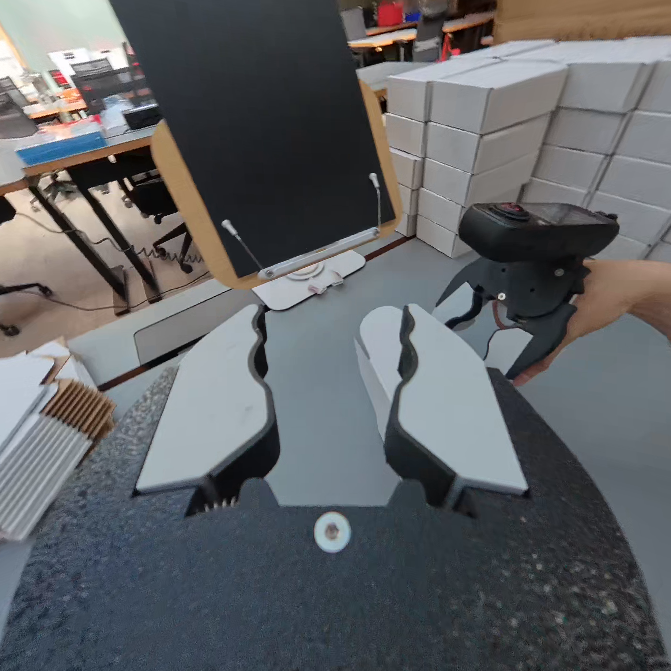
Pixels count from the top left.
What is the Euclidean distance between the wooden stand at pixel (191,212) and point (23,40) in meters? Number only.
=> 6.151
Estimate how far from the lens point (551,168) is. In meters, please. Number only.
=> 0.507
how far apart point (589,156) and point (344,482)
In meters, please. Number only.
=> 0.604
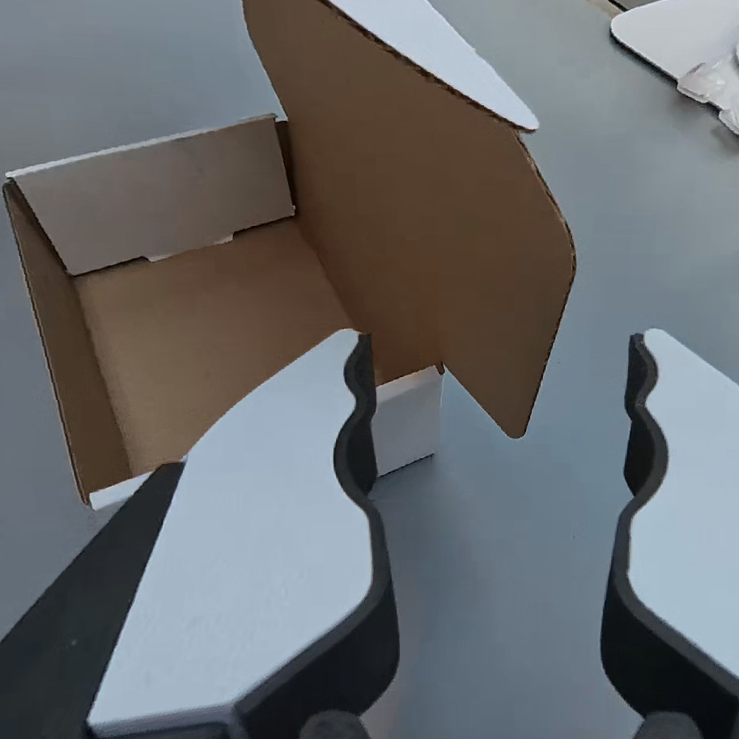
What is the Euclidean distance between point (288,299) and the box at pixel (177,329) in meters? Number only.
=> 0.047
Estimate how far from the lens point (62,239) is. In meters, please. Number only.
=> 0.300
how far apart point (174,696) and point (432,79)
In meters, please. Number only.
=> 0.097
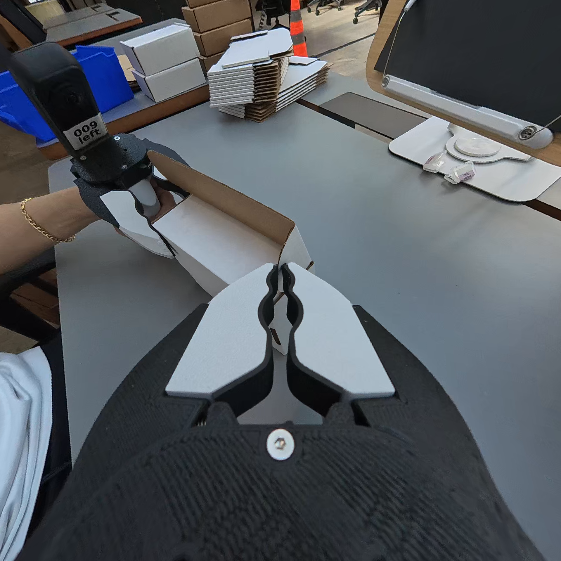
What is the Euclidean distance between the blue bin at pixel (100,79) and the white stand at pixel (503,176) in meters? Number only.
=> 0.895
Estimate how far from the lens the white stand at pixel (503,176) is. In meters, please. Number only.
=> 0.336
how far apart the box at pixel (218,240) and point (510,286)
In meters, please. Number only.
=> 0.305
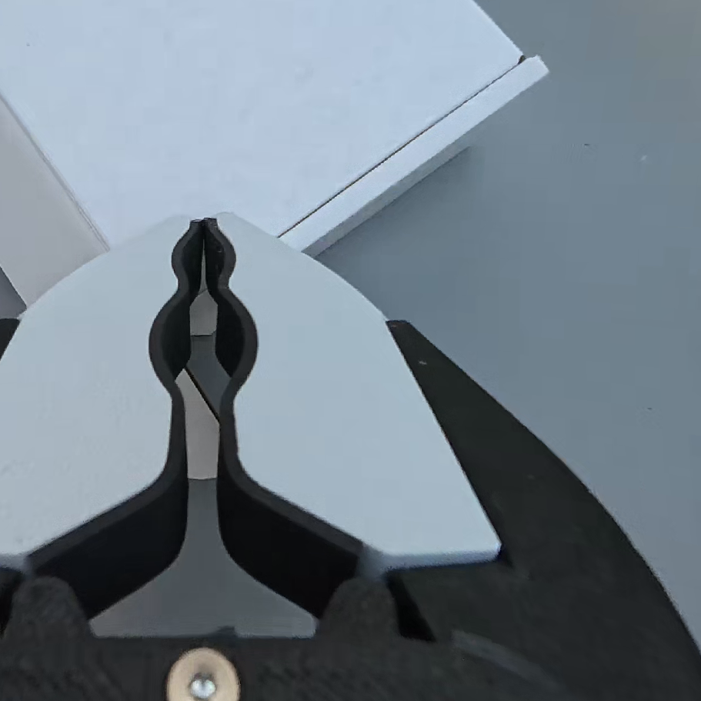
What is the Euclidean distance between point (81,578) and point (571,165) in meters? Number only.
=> 0.186
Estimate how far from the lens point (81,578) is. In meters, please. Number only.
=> 0.068
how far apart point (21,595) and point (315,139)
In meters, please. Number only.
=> 0.116
